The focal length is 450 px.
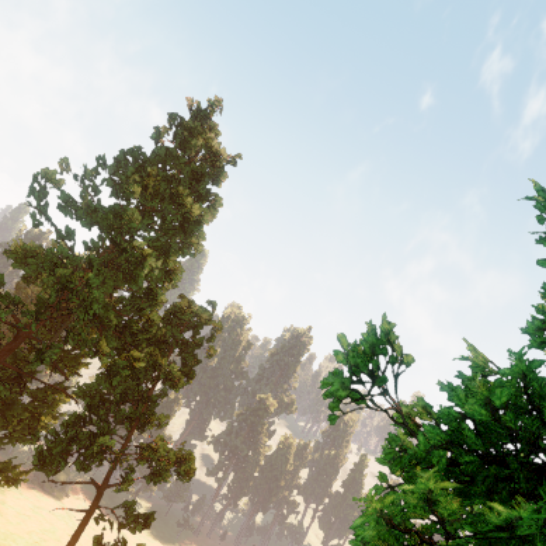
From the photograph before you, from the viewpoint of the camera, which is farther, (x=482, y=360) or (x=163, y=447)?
(x=163, y=447)

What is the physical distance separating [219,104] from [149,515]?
1255 inches

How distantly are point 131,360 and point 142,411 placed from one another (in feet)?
22.4

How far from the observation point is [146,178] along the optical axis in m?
35.4

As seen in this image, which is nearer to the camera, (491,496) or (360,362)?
(491,496)

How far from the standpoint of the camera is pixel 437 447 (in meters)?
3.04

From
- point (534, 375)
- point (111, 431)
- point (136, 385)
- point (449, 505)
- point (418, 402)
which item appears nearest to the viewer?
point (449, 505)

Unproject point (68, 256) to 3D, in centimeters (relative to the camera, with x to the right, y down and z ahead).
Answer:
(-1343, -96, 3130)

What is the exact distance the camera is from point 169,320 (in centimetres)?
3728

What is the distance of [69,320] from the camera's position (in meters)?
42.8

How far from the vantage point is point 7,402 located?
3597 centimetres

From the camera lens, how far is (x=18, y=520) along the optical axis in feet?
223

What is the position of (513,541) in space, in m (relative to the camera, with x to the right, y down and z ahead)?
(1.62, 1.81, 2.78)

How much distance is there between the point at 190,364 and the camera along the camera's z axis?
123ft

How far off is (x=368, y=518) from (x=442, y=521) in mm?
390

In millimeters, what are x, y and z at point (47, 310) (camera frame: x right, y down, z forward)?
(-15878, 2857, 33419)

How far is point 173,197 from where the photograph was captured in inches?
1357

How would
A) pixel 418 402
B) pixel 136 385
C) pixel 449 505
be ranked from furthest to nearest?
pixel 136 385
pixel 418 402
pixel 449 505

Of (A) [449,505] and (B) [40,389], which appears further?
(B) [40,389]

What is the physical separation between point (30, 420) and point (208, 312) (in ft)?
62.3

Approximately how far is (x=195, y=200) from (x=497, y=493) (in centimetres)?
3871

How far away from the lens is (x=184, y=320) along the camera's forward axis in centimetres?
3710

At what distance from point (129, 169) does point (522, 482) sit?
34175mm
